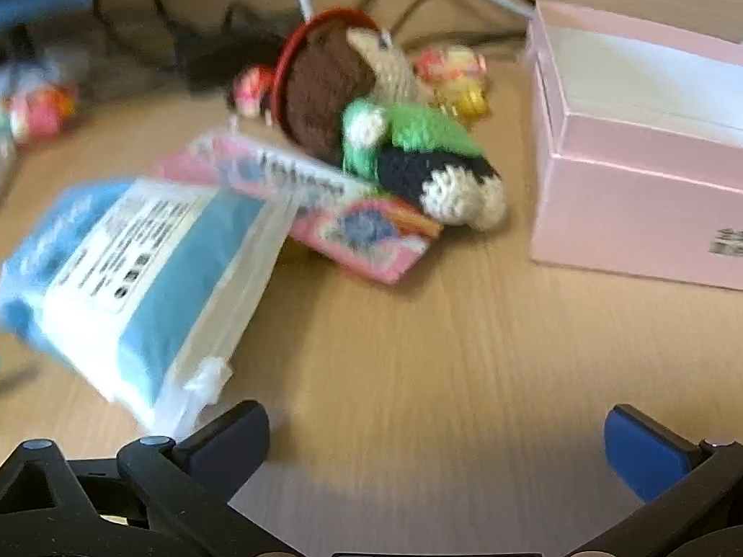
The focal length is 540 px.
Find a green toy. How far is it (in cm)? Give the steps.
Location: (410, 148)
Opposite edges: (343, 113), (506, 202)
Size in pixels = √((506 - 343)² + (202 - 113)²) = 186 px
Physical size ≈ 7.4 cm
Depth = focal length × physical size / size in pixels = 540 × 7.4 / 186 = 21.5 cm
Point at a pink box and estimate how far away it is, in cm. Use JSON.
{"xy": [694, 158], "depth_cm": 18.0}
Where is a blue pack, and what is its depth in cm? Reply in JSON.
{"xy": [138, 282], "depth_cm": 13.8}
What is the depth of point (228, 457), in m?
0.11
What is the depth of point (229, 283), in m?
0.15
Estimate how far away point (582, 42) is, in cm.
31.8
